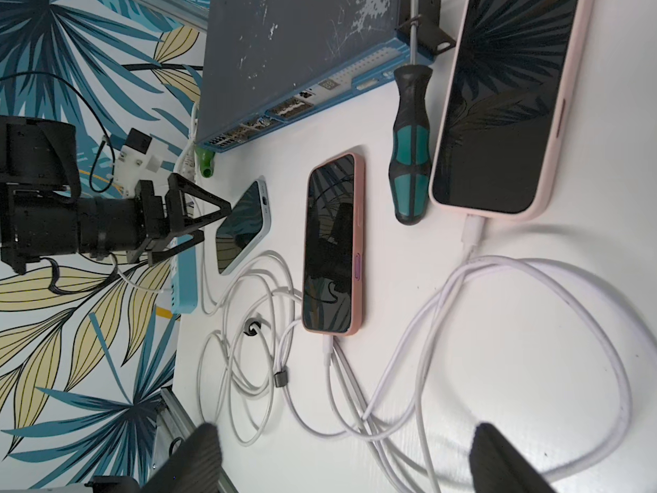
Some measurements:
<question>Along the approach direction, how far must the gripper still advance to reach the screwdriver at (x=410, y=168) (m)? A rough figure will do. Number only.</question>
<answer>0.17</answer>
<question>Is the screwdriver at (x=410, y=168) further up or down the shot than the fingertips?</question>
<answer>up</answer>
